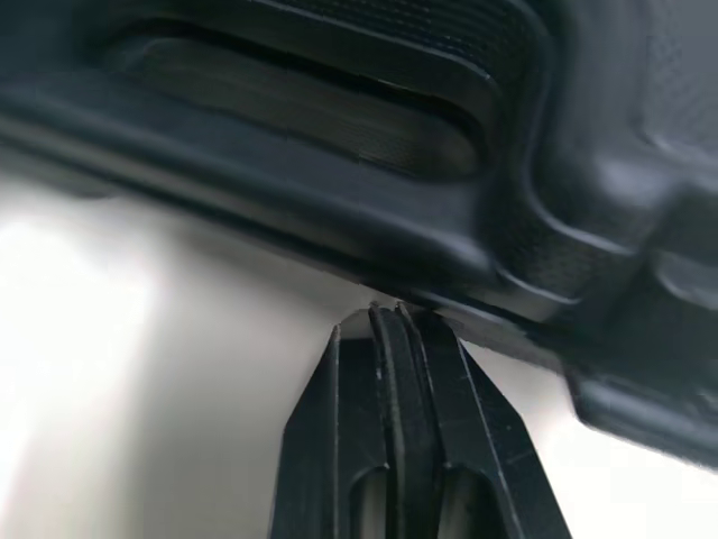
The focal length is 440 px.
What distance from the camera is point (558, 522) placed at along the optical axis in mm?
54

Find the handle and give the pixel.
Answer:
[337,112]

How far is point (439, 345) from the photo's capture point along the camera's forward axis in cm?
6.8

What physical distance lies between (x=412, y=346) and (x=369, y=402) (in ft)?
0.04

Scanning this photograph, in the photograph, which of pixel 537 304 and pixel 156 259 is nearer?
pixel 537 304

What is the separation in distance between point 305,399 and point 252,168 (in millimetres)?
35

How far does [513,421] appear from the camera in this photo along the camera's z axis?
0.06 m

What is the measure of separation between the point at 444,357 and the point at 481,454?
0.01 meters

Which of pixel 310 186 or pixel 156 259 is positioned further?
pixel 156 259

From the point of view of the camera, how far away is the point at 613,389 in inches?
2.41

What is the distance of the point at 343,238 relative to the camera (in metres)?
0.07

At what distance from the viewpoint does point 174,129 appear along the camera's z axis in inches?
2.55

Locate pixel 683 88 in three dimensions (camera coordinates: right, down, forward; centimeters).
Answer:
(5.0, -2.8, 6.7)

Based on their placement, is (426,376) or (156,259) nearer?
(426,376)

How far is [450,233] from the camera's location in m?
0.06

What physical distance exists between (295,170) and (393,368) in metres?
0.03

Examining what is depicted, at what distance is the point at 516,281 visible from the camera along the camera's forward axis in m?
0.06

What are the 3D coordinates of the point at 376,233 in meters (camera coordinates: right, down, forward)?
(0.002, -0.006, 0.063)
